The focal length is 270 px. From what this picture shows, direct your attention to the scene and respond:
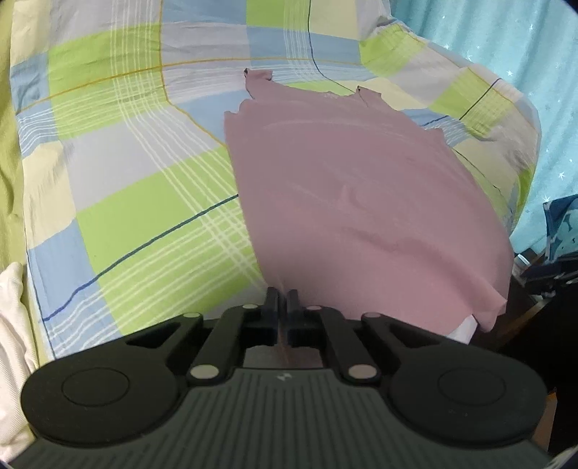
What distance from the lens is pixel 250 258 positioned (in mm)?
186

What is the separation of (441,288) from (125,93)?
435 mm

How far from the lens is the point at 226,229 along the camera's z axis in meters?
0.20

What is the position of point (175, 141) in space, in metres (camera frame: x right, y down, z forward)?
(-0.121, -0.099, 0.268)

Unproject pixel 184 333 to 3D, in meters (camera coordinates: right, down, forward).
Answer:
(-0.031, 0.032, 0.075)

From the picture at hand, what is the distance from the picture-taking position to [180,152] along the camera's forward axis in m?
0.26

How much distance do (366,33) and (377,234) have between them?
2.199ft

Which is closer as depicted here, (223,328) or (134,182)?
(223,328)

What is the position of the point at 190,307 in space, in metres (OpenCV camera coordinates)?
(-0.059, 0.048, 0.155)

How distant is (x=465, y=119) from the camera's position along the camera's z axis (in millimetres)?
490

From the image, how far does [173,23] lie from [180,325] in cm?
41.8

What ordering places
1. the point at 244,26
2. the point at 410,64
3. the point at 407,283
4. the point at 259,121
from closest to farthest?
the point at 407,283 < the point at 259,121 < the point at 244,26 < the point at 410,64

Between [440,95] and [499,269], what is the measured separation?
0.51 meters

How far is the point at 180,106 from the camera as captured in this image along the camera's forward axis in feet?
1.07

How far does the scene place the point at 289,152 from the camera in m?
0.26

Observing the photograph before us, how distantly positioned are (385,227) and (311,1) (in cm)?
53.2

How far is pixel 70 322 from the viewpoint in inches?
5.13

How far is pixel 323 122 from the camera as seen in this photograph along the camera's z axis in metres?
0.31

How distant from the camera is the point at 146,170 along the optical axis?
0.758 feet

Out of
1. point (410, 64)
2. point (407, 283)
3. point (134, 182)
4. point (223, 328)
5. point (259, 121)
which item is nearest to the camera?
point (223, 328)

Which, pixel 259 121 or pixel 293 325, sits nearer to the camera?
pixel 293 325

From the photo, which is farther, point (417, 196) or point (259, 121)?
point (259, 121)

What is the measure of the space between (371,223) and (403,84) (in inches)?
22.53
